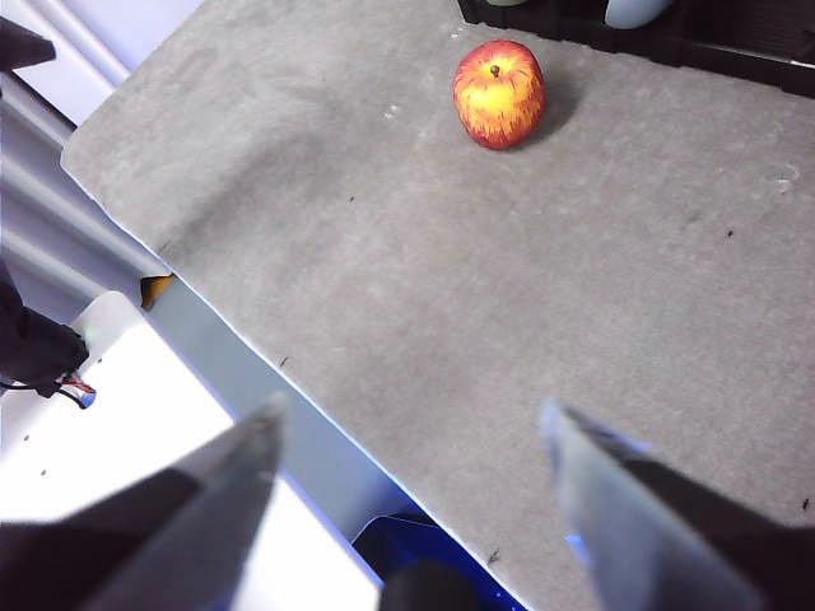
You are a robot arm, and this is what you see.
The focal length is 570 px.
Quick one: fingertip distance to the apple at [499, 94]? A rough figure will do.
~34 cm
